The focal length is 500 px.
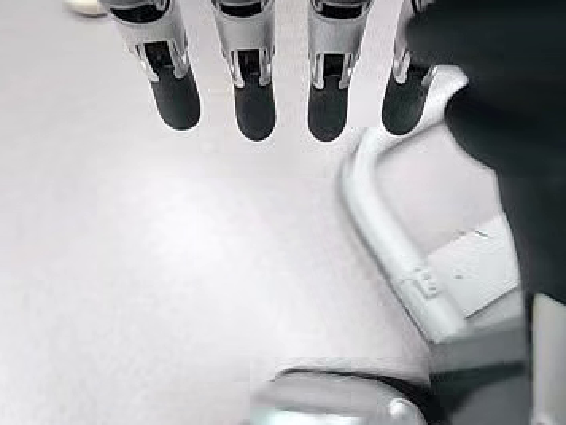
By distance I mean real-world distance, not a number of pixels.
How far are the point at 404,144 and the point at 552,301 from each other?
0.719 metres

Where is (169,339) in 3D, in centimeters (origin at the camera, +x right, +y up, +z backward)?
(-14.9, -16.8, -64.8)

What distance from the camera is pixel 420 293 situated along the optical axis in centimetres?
64.5

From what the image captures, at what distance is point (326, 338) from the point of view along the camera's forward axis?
0.651m

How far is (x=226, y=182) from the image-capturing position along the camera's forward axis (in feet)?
2.427

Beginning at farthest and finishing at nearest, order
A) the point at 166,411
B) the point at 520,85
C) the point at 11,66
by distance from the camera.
the point at 11,66 > the point at 166,411 > the point at 520,85

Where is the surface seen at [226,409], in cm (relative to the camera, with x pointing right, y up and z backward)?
(-7.3, -25.1, -61.2)

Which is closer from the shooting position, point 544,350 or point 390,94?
point 544,350

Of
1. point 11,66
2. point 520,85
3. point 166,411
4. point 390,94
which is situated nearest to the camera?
point 520,85

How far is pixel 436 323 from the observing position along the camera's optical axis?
632mm

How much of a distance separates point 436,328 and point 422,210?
0.178 meters

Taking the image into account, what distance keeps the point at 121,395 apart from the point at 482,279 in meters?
0.504

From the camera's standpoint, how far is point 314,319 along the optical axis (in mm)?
661

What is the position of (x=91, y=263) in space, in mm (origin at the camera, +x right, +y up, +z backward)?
(-258, -71, -687)

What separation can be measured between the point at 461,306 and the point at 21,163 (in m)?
0.643

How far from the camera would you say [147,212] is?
718 mm

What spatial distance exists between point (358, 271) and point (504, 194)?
0.632m

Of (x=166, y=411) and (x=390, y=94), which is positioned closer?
(x=390, y=94)

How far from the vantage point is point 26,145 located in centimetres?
75.1

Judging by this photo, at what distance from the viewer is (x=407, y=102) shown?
17.4 cm

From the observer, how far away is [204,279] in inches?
26.83

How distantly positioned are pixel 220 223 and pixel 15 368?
31.9cm

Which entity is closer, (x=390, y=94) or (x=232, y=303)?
(x=390, y=94)
